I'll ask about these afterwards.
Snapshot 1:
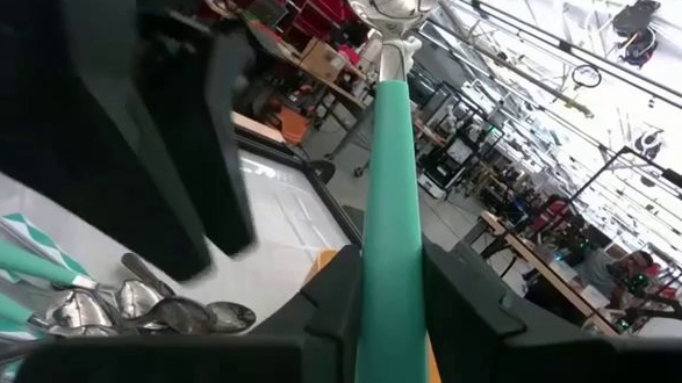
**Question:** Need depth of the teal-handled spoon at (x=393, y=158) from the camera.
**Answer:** Roughly 0.11m

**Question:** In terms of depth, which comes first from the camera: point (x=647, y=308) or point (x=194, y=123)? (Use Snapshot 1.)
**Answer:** Point (x=194, y=123)

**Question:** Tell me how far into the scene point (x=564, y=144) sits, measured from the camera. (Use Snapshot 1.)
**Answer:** Roughly 4.38m

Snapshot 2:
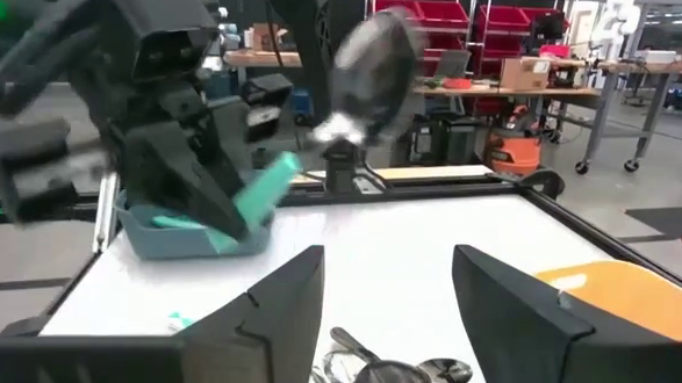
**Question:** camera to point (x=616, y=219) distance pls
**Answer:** Roughly 2.55m

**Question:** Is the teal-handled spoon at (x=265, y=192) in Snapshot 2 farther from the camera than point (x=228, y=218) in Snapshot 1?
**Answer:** Yes

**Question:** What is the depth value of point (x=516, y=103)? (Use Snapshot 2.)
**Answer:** Roughly 3.34m

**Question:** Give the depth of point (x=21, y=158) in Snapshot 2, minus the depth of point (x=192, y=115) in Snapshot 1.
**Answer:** 0.05m

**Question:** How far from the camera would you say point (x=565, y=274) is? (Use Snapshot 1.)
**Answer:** Roughly 2.71m

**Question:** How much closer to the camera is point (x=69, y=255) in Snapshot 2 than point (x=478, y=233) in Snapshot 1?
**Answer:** 1.04m

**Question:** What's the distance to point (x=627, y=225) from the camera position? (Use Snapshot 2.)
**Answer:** Roughly 2.48m

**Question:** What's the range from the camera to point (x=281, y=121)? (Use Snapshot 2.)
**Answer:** Roughly 0.30m

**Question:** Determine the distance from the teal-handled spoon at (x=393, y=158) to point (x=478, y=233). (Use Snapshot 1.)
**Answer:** Roughly 3.16m

